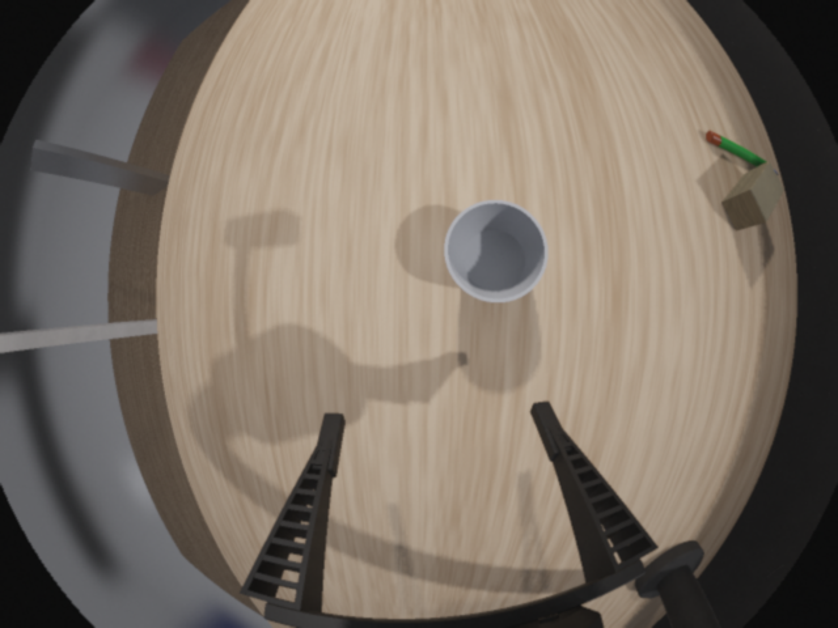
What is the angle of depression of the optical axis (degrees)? Approximately 76 deg.
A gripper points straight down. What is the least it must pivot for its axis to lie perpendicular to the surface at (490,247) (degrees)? Approximately 0 deg.
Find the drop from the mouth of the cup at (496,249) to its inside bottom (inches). Approximately 1.4 inches.
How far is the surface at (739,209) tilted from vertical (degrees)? Approximately 0 deg.
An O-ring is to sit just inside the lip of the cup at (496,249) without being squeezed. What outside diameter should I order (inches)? Approximately 1.9 inches.
